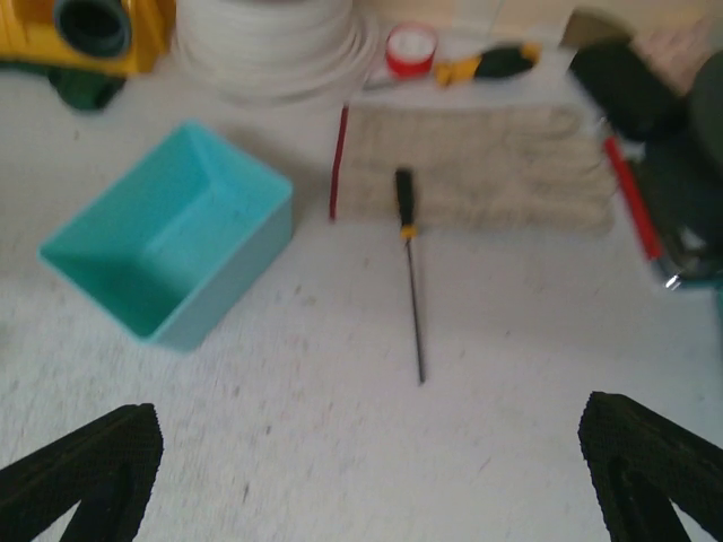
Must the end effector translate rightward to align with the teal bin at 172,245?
No

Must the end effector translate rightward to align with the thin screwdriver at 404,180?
Yes

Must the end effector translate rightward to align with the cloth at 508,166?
Yes

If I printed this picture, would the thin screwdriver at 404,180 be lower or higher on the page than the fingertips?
In the picture, the thin screwdriver at 404,180 appears higher than the fingertips.

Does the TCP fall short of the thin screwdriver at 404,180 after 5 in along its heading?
Yes

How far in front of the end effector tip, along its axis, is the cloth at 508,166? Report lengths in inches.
12.3 in from the fingertips.

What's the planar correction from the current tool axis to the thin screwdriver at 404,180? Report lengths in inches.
Move the gripper 1.3 in right and 1.0 in down.

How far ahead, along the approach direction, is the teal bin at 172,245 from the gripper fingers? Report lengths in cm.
26.0 cm.

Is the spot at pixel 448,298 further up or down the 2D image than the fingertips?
In the 2D image, the spot at pixel 448,298 appears further up.

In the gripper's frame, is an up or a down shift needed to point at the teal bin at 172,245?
In the gripper's own frame, pointing straight at the teal bin at 172,245 requires the gripper to move down.

